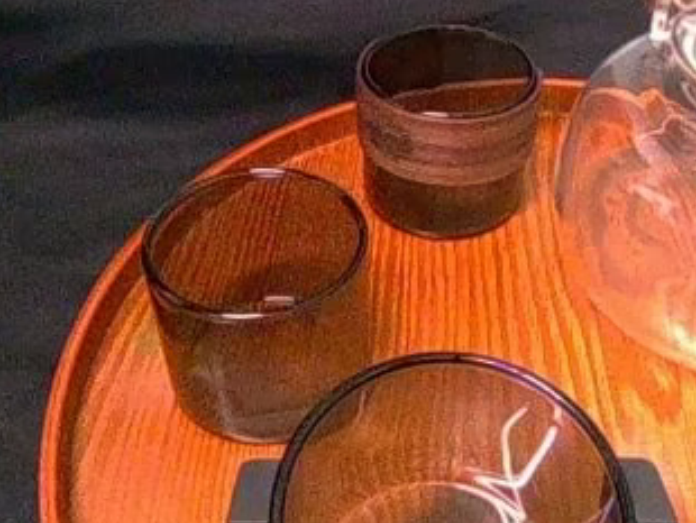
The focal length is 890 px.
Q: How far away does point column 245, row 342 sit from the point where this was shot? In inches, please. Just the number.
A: 9.9
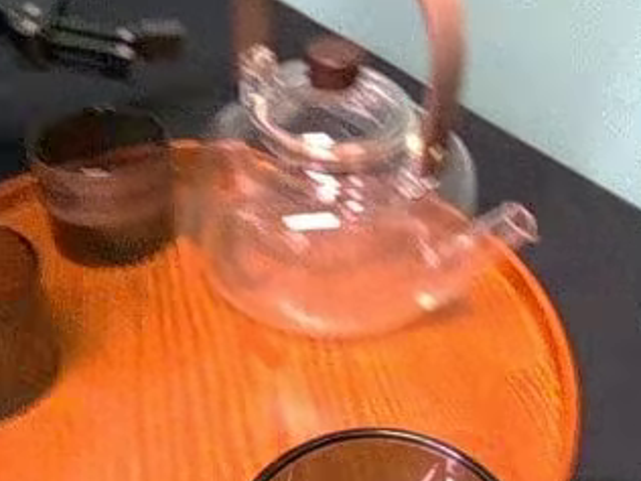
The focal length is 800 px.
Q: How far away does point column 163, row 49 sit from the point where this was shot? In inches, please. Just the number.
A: 15.7
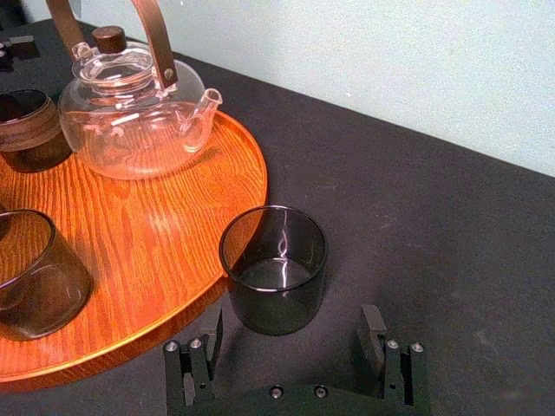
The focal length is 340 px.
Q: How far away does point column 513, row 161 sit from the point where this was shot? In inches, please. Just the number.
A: 13.6
